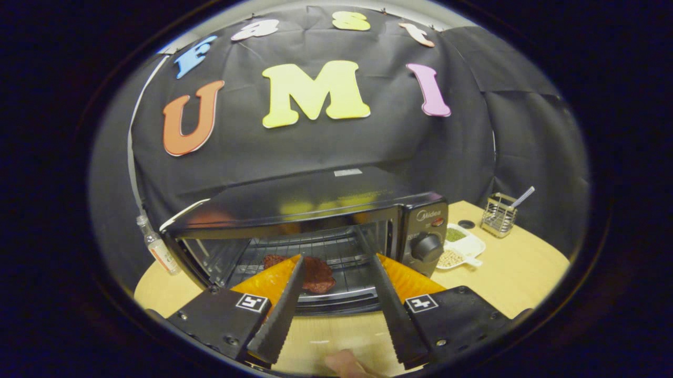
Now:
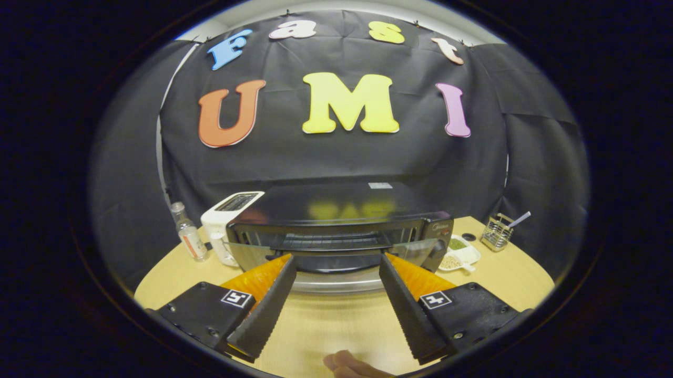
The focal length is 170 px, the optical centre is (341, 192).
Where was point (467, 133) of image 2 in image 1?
[446, 112]
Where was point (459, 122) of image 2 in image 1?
[436, 101]
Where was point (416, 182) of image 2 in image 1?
[397, 170]
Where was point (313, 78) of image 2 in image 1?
[272, 71]
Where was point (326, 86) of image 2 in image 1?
[286, 77]
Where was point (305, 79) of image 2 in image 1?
[264, 73]
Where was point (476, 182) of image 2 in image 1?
[464, 165]
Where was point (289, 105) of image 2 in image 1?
[248, 102]
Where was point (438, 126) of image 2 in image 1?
[413, 106]
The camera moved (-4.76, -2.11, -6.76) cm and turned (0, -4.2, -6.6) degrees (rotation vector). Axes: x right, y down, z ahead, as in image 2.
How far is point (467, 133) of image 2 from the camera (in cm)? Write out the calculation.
Same point in image 1: (446, 112)
Lens distortion: too large to triangulate
Estimated depth ≈ 54.8 cm
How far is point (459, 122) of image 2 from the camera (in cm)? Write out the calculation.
Same point in image 1: (436, 101)
Lens distortion: too large to triangulate
Estimated depth ≈ 53.4 cm
